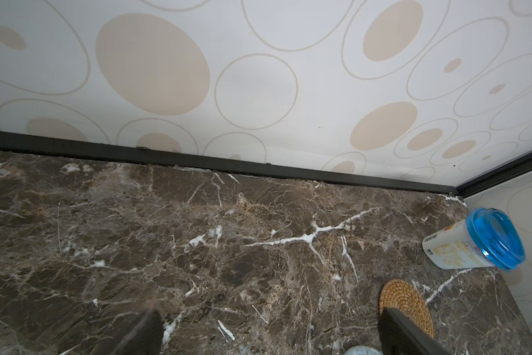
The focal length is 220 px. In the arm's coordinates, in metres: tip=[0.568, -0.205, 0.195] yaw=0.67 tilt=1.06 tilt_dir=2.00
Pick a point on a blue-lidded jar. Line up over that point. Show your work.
Blue-lidded jar: pixel (480, 242)
Going straight down, the gripper lands at: (207, 330)
Offset right in the picture: about 0.379 m
Offset up in the picture: about 0.110 m
Picture right, in the arm's axes = (cos(yaw), sin(yaw)) = (cos(0.67), sin(0.67)) = (0.784, 0.621)
Picture up, in the arm's axes = (-sin(yaw), cos(yaw)) = (-0.621, 0.784)
Move = offset right * picture right + offset up * picture up = 0.379 * (0.784, 0.621) + 0.110 * (-0.621, 0.784) = (0.229, 0.322) m
Target = tip + move = (0.568, -0.205) + (0.229, 0.322) = (0.797, 0.117) m
Length of the move = sqrt(0.229^2 + 0.322^2) = 0.395 m
Lined up to begin with (within 0.02 m)? 0.395 >= 0.02, so no
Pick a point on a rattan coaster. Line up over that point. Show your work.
Rattan coaster: pixel (401, 297)
Going straight down, the gripper lands at: (207, 330)
Offset right in the picture: about 0.299 m
Offset up in the picture: about 0.045 m
Picture right, in the arm's axes = (cos(yaw), sin(yaw)) = (cos(0.67), sin(0.67)) = (0.784, 0.621)
Picture up, in the arm's axes = (-sin(yaw), cos(yaw)) = (-0.621, 0.784)
Move = offset right * picture right + offset up * picture up = 0.299 * (0.784, 0.621) + 0.045 * (-0.621, 0.784) = (0.206, 0.221) m
Target = tip + move = (0.568, -0.205) + (0.206, 0.221) = (0.774, 0.016) m
Length of the move = sqrt(0.206^2 + 0.221^2) = 0.302 m
Lined up to begin with (within 0.02 m)? 0.302 >= 0.02, so no
